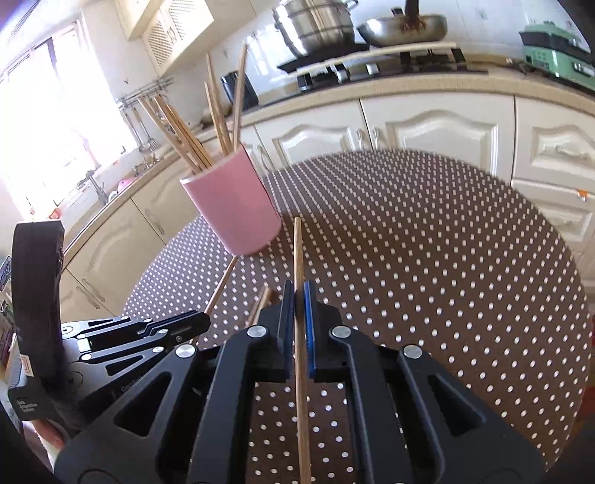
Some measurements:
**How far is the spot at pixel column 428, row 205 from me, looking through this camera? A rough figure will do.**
0.22 m

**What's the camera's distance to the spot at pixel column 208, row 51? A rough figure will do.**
1.16 m

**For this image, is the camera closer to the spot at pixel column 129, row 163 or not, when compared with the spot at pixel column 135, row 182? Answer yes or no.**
no

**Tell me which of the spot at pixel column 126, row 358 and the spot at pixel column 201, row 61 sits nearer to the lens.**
the spot at pixel column 126, row 358

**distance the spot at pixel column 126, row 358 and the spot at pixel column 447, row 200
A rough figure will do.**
0.30 m

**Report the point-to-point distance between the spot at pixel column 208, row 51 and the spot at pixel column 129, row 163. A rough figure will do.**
0.95 m

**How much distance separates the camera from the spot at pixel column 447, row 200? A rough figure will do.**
0.21 m

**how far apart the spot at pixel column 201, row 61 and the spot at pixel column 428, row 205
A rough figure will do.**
1.84 m

